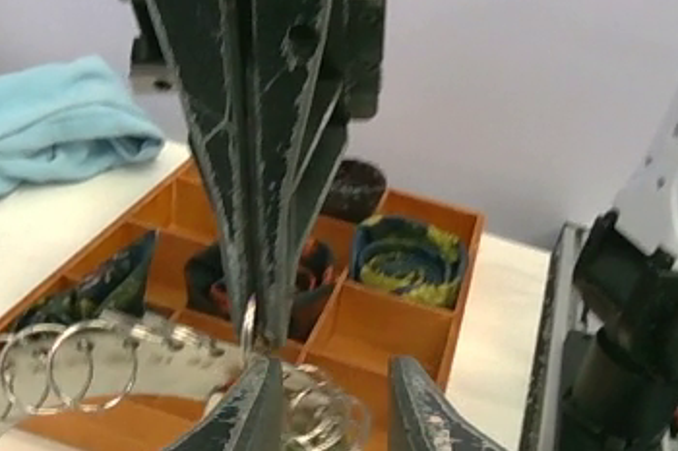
Depth-wise, along the approach, the wooden tray @ (365, 326) lies in front of the fingers by 233 millimeters.
Centering the tool tip on the wooden tray @ (365, 326) calls for a sideways translation of 18 millimeters right.
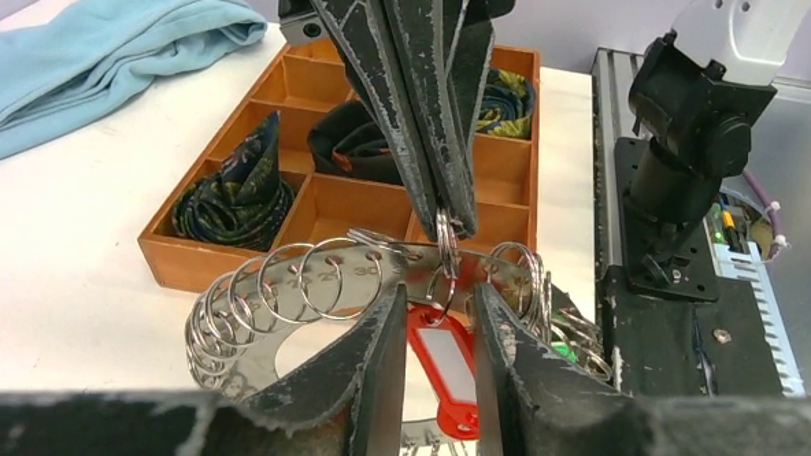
Depth-wise, along the approach, the tray @ (303, 82) lies in front of the fingers by 370 millimeters.
Centering the tool tip on the tray @ (303, 82) calls for a sideways translation of 138 millimeters left.
